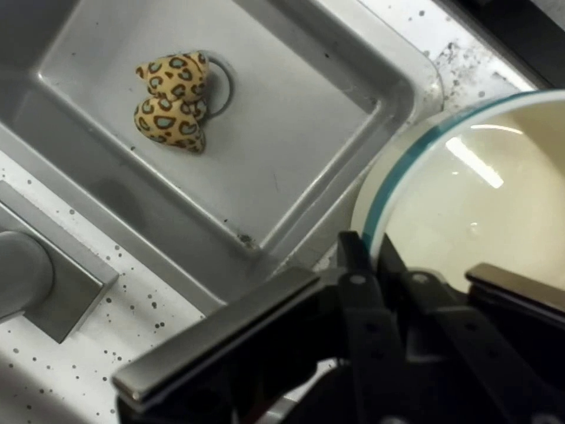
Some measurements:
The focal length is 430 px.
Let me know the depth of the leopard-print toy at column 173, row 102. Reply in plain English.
The distance from the camera to the leopard-print toy at column 173, row 102 is 287mm.
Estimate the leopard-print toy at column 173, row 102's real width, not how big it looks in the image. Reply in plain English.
To grasp the leopard-print toy at column 173, row 102, the gripper must open about 41mm.
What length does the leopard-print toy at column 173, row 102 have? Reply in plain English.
The estimated length of the leopard-print toy at column 173, row 102 is 60mm.
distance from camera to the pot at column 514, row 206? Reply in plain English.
The pot at column 514, row 206 lies at roughly 203mm from the camera.
